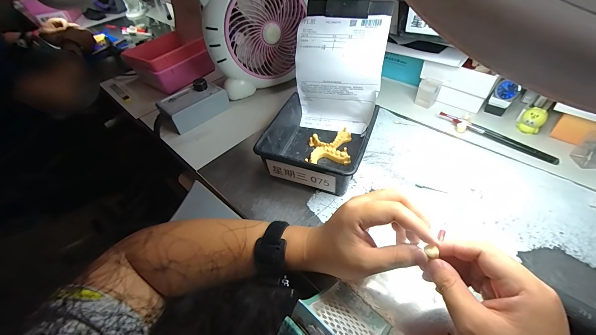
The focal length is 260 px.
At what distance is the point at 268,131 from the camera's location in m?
0.433

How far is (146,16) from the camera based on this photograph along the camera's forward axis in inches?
52.52

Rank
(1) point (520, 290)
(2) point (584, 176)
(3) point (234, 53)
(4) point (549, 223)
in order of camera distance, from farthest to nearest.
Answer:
(3) point (234, 53), (2) point (584, 176), (4) point (549, 223), (1) point (520, 290)

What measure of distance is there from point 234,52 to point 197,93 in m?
0.120

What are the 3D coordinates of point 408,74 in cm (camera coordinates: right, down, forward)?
(26.2, -22.1, 62.2)

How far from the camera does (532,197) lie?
1.249 feet

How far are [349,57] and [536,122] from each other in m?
0.343

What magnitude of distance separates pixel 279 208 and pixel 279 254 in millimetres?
119

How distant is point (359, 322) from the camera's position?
0.277m

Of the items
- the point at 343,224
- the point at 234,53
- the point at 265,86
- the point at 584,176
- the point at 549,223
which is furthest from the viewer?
the point at 265,86

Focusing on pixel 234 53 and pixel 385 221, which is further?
pixel 234 53

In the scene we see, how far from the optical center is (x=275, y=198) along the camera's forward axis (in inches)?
16.39

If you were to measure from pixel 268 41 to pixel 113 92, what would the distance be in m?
0.459

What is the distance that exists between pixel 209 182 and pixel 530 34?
1.406 feet

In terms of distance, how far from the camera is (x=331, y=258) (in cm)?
26.5

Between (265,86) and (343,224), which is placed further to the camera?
(265,86)

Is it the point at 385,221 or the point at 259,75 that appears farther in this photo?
the point at 259,75

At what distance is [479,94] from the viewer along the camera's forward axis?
0.508 metres

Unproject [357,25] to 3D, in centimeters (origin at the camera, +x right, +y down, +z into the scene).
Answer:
(9.5, -23.0, 42.1)

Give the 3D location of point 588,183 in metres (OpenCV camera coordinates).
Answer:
(0.434, 0.024, 0.389)

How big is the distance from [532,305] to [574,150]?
399 millimetres

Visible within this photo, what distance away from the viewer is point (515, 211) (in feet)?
1.202

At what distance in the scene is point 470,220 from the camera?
36.3 cm
